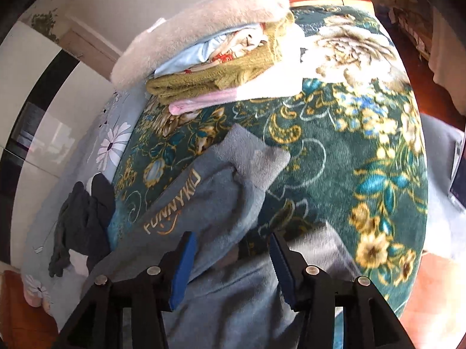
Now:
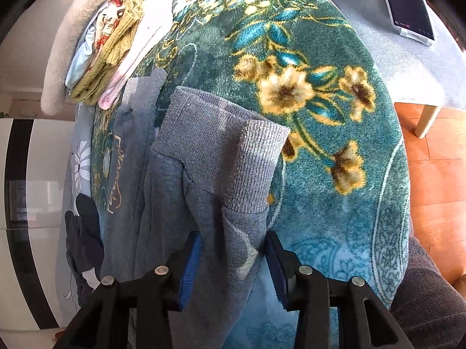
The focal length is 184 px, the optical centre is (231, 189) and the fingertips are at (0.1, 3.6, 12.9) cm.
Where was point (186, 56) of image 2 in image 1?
[312, 155]
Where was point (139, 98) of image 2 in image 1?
[252, 167]
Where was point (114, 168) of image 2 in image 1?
[171, 194]
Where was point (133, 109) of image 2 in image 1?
[238, 172]
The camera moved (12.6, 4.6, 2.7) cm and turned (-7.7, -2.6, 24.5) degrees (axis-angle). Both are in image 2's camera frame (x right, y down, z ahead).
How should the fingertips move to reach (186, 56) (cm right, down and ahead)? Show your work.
Match in image 1: (312, 155)
Lens distortion: too large to triangulate
Depth by eye ≈ 16.3 cm
Right of the camera ≈ -5.2 cm
Down from the camera ≈ -15.1 cm
Offset = (right, down, depth) - fingertips = (-5.2, -15.1, 16.3) - (0.1, 3.6, 12.9) = (-5.3, -18.7, 3.4) cm
Between the fingers? no
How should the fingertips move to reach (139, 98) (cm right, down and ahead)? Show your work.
Match in image 1: (252, 167)
Lens distortion: too large to triangulate
Depth by eye ≈ 18.4 cm
Right of the camera ≈ -11.4 cm
Down from the camera ≈ -11.3 cm
Offset = (right, down, depth) - fingertips = (-11.4, -11.3, 18.4) - (0.1, 3.6, 12.9) = (-11.5, -14.9, 5.5) cm
Between the fingers? no
